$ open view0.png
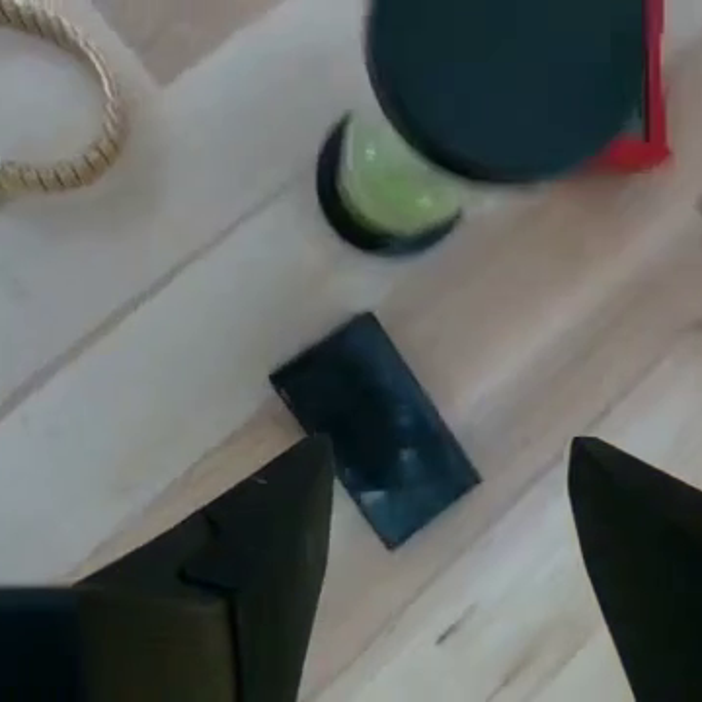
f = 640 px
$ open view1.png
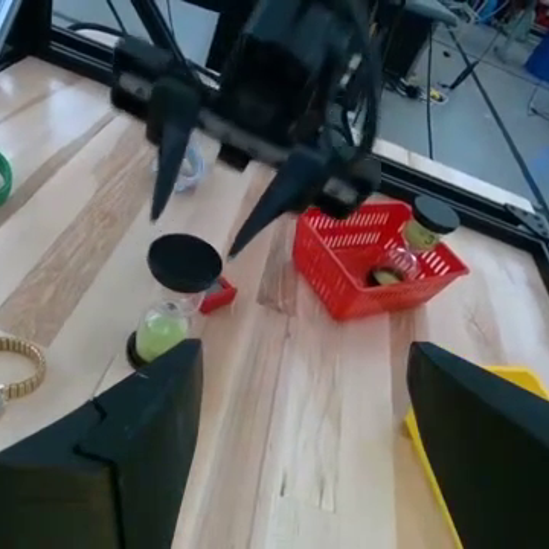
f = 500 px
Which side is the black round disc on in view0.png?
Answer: right
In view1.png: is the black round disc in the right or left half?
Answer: left
